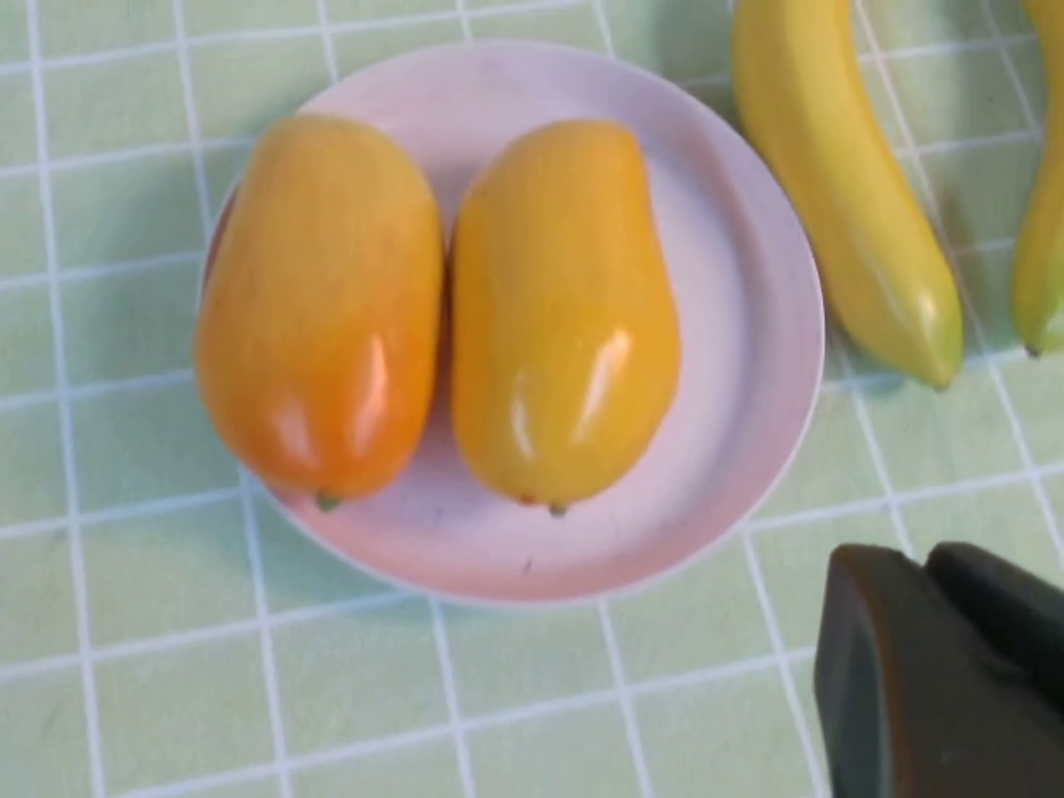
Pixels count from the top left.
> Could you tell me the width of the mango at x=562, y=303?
roughly 0.061 m
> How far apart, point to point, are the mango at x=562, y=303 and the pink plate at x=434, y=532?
roughly 0.083 m
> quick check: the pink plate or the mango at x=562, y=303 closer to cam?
the mango
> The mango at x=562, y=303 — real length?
roughly 0.110 m
